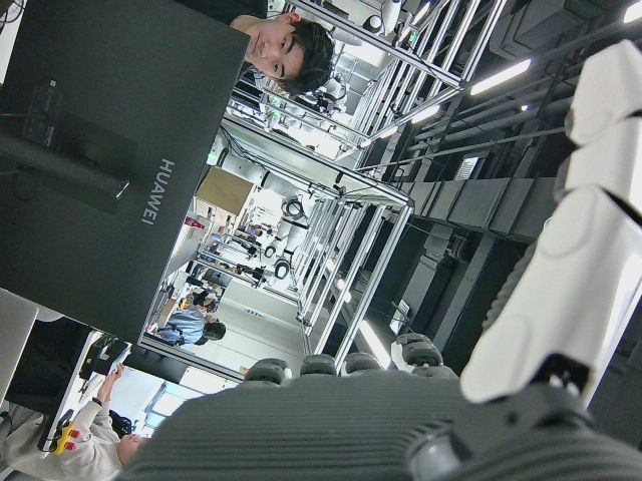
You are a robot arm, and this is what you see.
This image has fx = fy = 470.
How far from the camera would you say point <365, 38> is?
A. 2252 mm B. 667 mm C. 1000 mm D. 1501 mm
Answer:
A.
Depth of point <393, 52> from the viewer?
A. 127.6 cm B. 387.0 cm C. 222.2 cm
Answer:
C.
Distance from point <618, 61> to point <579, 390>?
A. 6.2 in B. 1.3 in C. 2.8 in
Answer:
A.
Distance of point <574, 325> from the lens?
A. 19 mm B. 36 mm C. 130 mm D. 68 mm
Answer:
C.
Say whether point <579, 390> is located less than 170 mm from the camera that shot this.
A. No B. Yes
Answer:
B.
